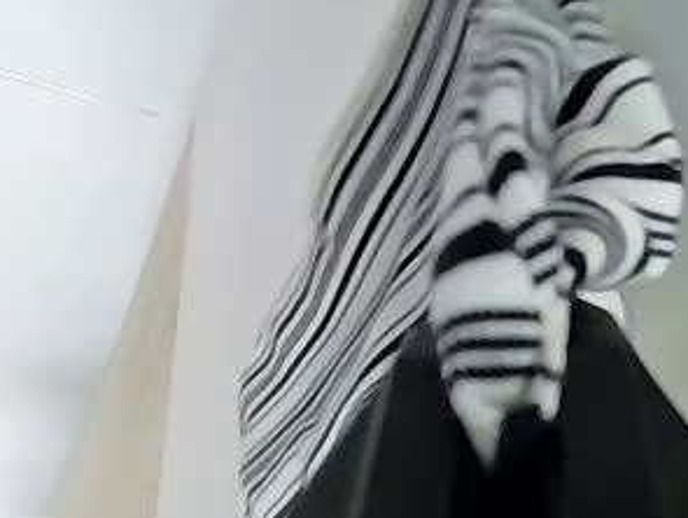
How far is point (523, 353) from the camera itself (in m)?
0.07

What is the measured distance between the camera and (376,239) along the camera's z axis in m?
0.21

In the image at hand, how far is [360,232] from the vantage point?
0.735ft

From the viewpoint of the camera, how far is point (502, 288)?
0.07m

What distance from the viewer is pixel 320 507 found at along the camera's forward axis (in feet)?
0.20

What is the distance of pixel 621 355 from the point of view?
65mm

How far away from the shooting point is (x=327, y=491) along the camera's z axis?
0.06 m

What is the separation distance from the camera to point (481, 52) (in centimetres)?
10.7
